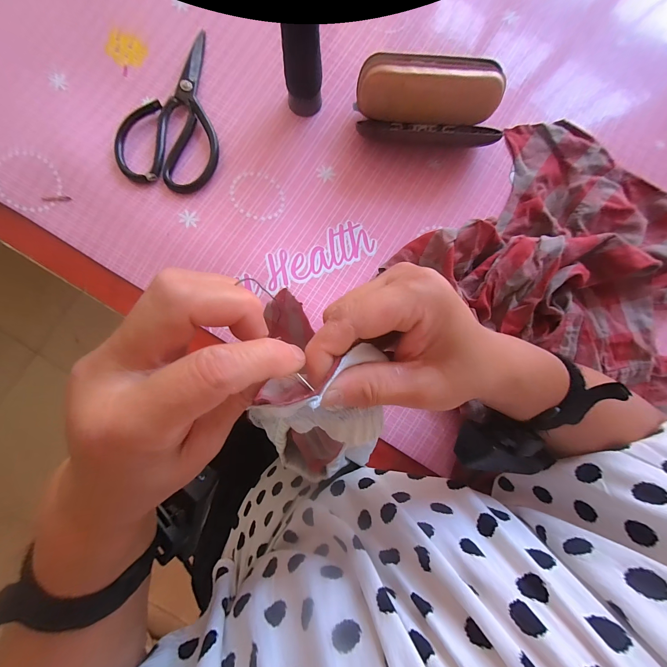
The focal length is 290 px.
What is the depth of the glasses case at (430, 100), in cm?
32.6
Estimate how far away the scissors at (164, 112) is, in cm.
33.1
